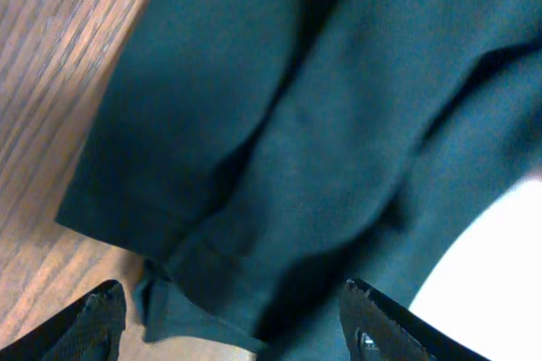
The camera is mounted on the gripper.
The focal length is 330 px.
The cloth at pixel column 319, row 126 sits 8.4 cm from the gripper's fingertips.
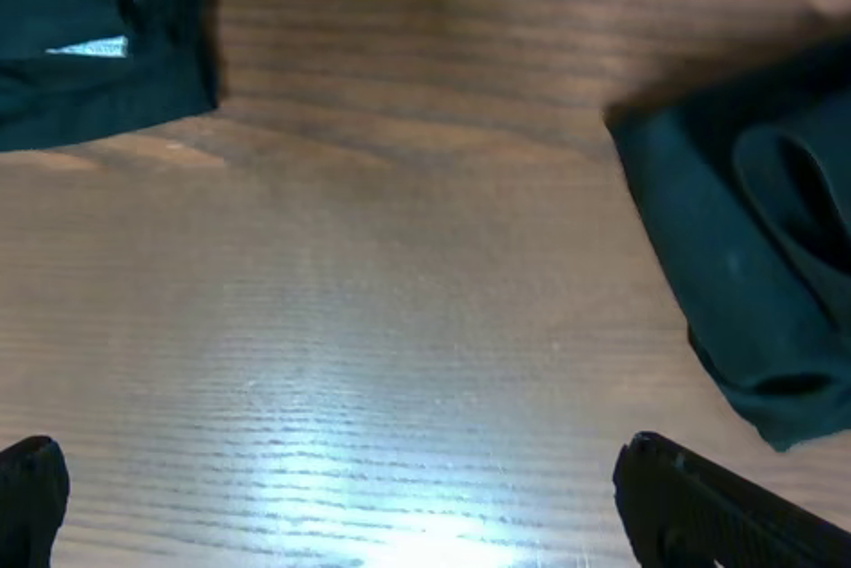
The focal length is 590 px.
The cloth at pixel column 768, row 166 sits 22.9 cm from the gripper's fingertips.
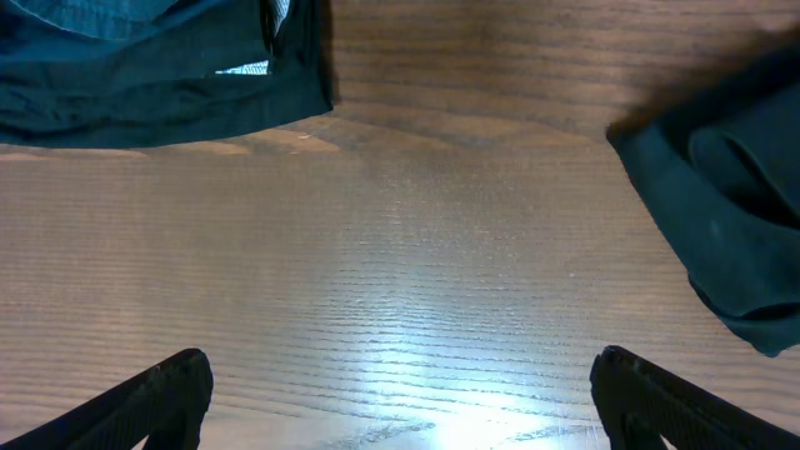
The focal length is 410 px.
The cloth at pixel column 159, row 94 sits 25.1 cm from the gripper's fingertips.
